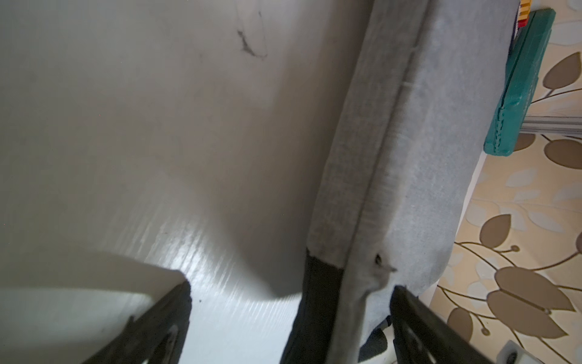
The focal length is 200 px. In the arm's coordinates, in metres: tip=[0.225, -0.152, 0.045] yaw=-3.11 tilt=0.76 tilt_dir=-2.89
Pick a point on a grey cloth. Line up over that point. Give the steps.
Grey cloth: pixel (429, 79)
Where the gripper would land: (252, 260)
Offset right in the image: about 0.056 m
Offset up in the image: about 0.089 m
Image right, in the arm's axes = (cos(yaw), sin(yaw)) = (cos(-3.11), sin(-3.11)) = (-1.000, -0.032)
Image up, in the arm's axes = (-sin(yaw), cos(yaw)) = (0.032, -1.000)
Move = offset right * image right + offset up * image up = 0.056 * (-1.000, -0.032) + 0.089 * (0.032, -1.000) = (-0.053, -0.091) m
New position = tip + move = (0.225, -0.152) + (-0.053, -0.091) = (0.172, -0.243) m
Distance to move = sqrt((-0.053)^2 + (-0.091)^2) = 0.105 m
Lined up before moving (within 0.02 m)? 0.105 >= 0.02, so no
